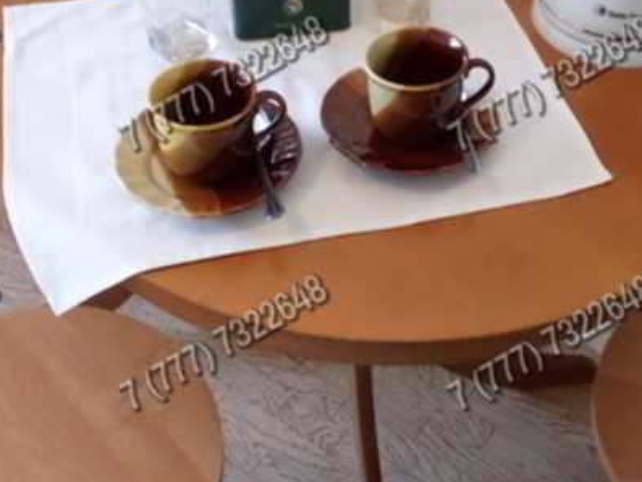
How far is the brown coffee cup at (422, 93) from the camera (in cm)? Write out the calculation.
Edge pixels: (366, 80), (495, 80)
True size ~ 10.5 cm
Size in pixels = 495 - 366 = 129 px
Focal length ~ 930 px
Depth = focal length * true size / size in pixels = 930 * 10.5 / 129 = 75.7 cm
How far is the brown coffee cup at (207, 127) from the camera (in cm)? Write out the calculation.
Edge pixels: (147, 120), (284, 120)
True size ~ 10.6 cm
Size in pixels = 284 - 147 = 137 px
Depth = focal length * true size / size in pixels = 930 * 10.6 / 137 = 72.0 cm
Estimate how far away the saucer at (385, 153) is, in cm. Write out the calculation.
Edge pixels: (324, 95), (485, 151)
True size ~ 14.1 cm
Size in pixels = sqrt((485 - 324)**2 + (151 - 95)**2) = 170 px
Depth = focal length * true size / size in pixels = 930 * 14.1 / 170 = 77.1 cm
